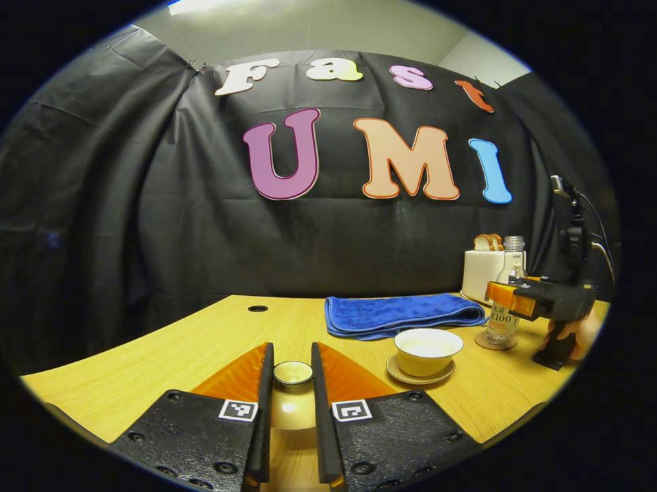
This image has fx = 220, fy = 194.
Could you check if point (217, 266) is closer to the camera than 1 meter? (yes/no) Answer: yes
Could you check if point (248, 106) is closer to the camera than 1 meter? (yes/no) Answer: yes
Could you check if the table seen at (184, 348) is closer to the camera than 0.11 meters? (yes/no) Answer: no
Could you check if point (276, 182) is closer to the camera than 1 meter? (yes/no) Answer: yes
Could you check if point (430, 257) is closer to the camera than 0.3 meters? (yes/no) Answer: no
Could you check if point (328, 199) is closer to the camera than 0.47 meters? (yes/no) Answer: no
